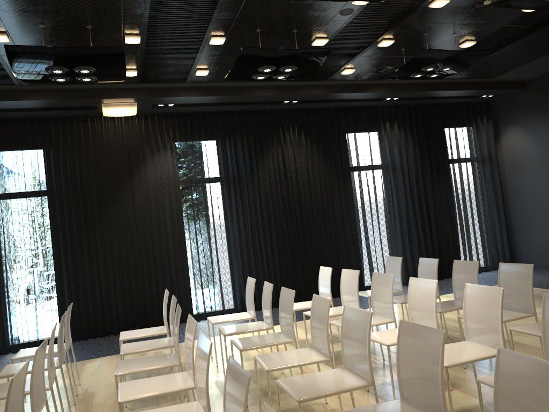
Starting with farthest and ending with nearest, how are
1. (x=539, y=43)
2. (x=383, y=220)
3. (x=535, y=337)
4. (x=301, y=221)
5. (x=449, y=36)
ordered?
(x=383, y=220) → (x=301, y=221) → (x=539, y=43) → (x=449, y=36) → (x=535, y=337)

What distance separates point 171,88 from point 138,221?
215cm

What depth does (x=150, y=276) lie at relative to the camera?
25.0 feet

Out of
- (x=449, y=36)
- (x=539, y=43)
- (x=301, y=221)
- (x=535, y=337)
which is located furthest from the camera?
(x=301, y=221)

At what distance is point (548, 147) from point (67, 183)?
849 cm

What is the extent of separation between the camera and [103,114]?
734 centimetres

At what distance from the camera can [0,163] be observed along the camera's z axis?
7.03m

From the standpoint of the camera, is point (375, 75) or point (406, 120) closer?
point (375, 75)

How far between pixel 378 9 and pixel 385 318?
3350 mm

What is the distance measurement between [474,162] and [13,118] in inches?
328

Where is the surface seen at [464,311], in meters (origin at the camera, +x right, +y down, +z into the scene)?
(1.38, 0.77, 3.46)

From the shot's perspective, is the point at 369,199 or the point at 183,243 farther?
the point at 369,199

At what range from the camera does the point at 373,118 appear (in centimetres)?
899

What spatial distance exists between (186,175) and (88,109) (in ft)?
5.88

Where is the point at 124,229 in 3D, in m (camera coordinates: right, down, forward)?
(-2.40, 0.37, 7.59)

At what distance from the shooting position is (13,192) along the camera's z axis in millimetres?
7049

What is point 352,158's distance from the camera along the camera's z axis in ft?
29.0

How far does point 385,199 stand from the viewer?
890cm

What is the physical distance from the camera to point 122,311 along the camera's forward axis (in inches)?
290

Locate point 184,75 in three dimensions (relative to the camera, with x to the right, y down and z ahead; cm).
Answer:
(-128, -184, 674)

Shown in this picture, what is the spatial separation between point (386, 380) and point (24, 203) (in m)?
5.88

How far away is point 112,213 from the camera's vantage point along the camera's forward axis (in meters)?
7.42

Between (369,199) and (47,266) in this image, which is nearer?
(47,266)
